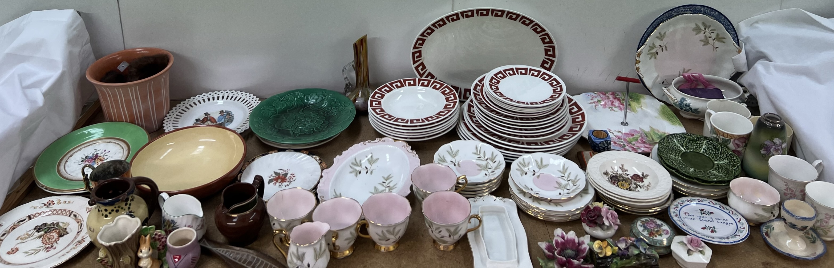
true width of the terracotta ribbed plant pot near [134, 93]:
202 millimetres
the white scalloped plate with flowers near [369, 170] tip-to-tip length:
214 millimetres
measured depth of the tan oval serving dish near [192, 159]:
1161 millimetres
